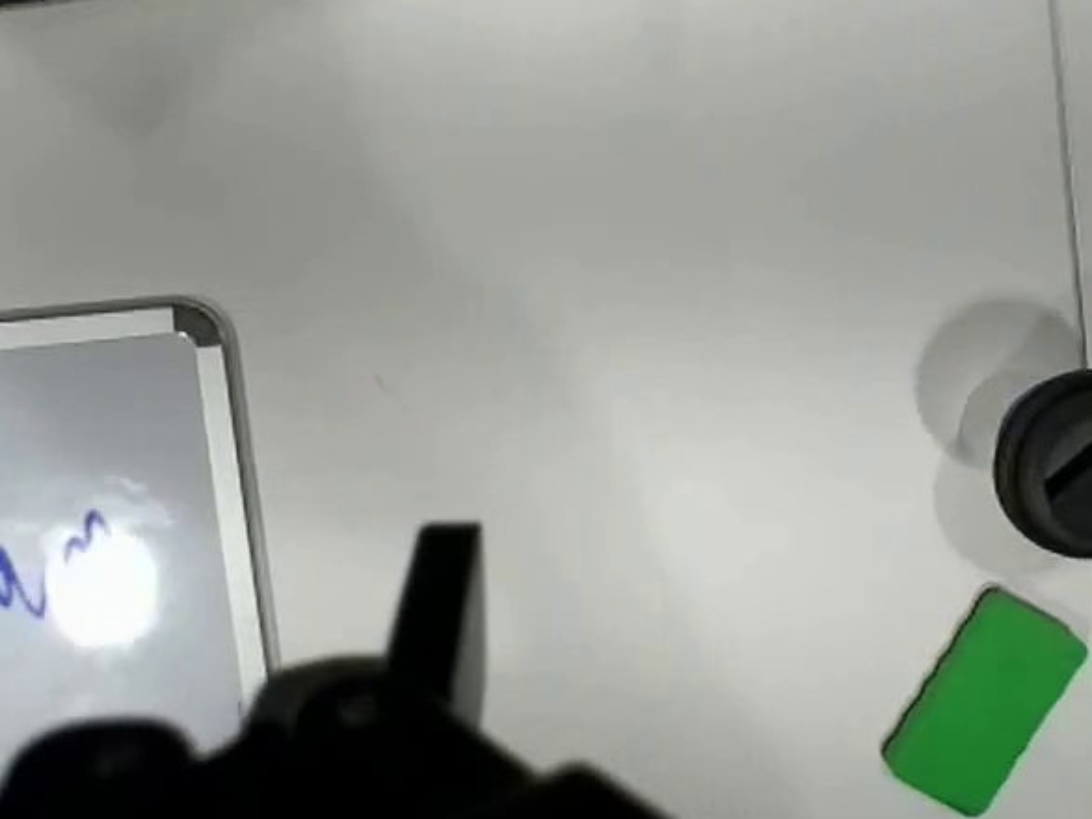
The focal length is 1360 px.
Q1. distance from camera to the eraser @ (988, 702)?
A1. ~65.3 cm

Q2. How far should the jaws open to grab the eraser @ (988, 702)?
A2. ~6.0 cm

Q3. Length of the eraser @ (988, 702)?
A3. ~10.5 cm

